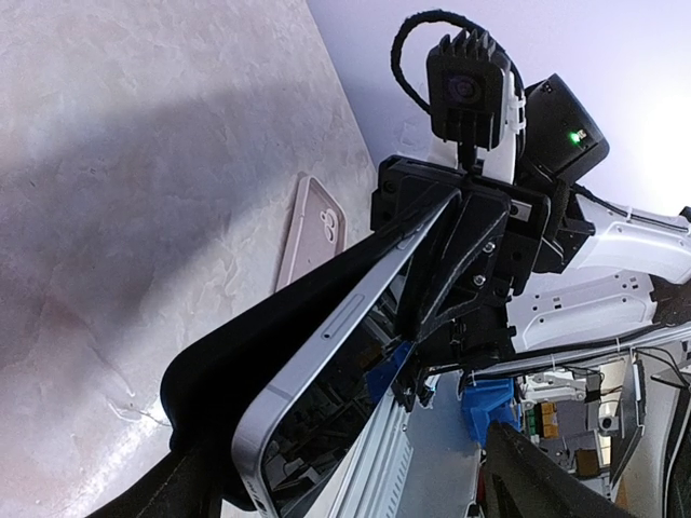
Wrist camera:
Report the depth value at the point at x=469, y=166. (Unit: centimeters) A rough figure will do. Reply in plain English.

The distance between the lens and the point at x=469, y=166 is 20 cm.

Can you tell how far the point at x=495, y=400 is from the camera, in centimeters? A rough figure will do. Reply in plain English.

The z-distance from the camera to the point at x=495, y=400 is 71 cm.

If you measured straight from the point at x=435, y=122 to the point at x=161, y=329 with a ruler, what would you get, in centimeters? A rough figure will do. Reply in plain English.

The point at x=161, y=329 lies at a distance from the point at x=435, y=122 of about 18 cm.

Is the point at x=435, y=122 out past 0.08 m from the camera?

Yep.

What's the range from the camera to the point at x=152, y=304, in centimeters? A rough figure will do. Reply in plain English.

From the viewpoint of this photo, the point at x=152, y=304 is 19 cm away.

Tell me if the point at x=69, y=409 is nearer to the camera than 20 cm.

Yep.

